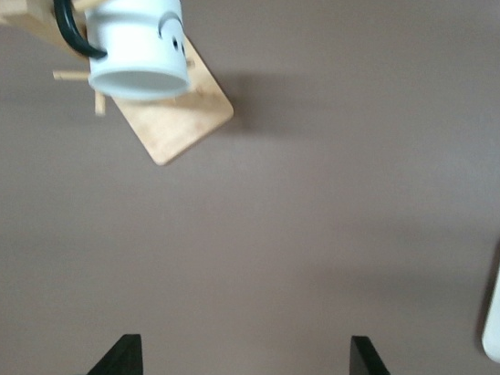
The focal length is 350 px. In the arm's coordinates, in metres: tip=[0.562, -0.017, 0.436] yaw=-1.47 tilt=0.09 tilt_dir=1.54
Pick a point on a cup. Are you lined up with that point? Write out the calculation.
Cup: pixel (142, 47)
Spot straight below the gripper: (285, 237)
Gap right in the image ≈ -0.109 m
Gap up in the image ≈ 0.203 m
Image right, in the arm's axes = (cos(yaw), sin(yaw)) = (cos(-1.47), sin(-1.47)) = (0.101, -0.995)
Image up, in the arm's axes = (-sin(yaw), cos(yaw)) = (0.995, 0.101)
Move = gap right × image right + gap up × image up = -0.109 × (0.101, -0.995) + 0.203 × (0.995, 0.101) = (0.191, 0.129) m
New position = tip + move = (0.562, -0.017) + (0.191, 0.129) = (0.753, 0.112) m
Length of the move = √(0.191² + 0.129²) = 0.230 m
Lined up (within 0.02 m)? 0.230 ≥ 0.02, so no
